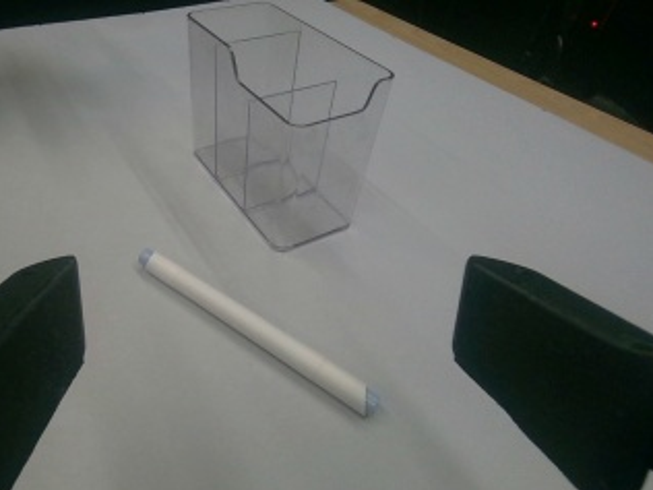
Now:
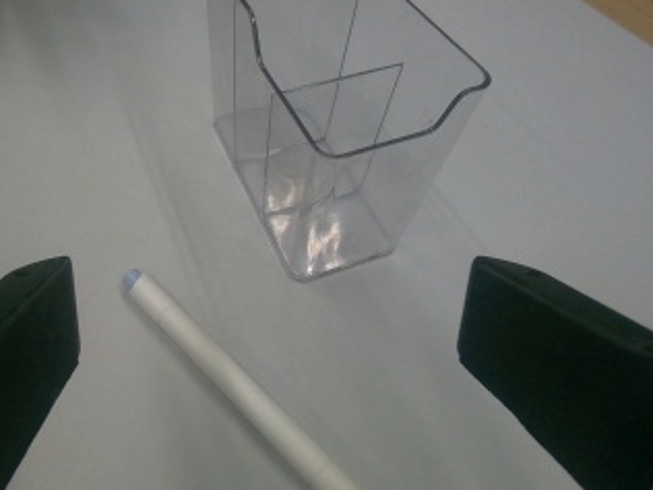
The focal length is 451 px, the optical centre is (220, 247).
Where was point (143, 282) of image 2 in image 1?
[156, 256]
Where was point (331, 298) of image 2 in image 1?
[307, 261]
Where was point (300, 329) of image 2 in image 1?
[287, 284]
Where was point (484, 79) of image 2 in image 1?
[390, 74]
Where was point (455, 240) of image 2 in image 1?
[394, 218]
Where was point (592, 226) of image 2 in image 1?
[490, 202]
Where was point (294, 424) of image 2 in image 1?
[295, 340]
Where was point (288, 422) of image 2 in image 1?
[290, 338]
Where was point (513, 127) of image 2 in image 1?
[422, 144]
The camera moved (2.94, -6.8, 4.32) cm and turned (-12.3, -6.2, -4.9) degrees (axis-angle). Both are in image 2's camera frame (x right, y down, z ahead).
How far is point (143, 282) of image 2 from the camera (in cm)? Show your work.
Same point in image 1: (156, 256)
Lens distortion: small
With the camera's turn undone = (156, 256) rotated by (12.3, 6.2, 4.9) degrees = (208, 155)
Parallax in y = 155 - 282 = -127 px
Pixels from centre = 155 - 247 = -92 px
Depth = (focal length * move down - pixels from centre * move ahead) / parallax = (451 * (-6.8) - (-92) * 4.32) / (-127) = (-3066.8 - (-397.44)) / (-127) = -2669.36 / (-127) = 21.0 cm
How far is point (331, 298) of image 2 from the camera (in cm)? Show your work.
Same point in image 1: (307, 261)
Lens distortion: small
With the camera's turn undone = (307, 261) rotated by (12.3, 6.2, 4.9) degrees = (363, 172)
Parallax in y = 172 - 298 = -126 px
Pixels from centre = 172 - 247 = -75 px
Depth = (focal length * move down - pixels from centre * move ahead) / parallax = (451 * (-6.8) - (-75) * 4.32) / (-126) = (-3066.8 - (-324)) / (-126) = -2742.8 / (-126) = 21.8 cm
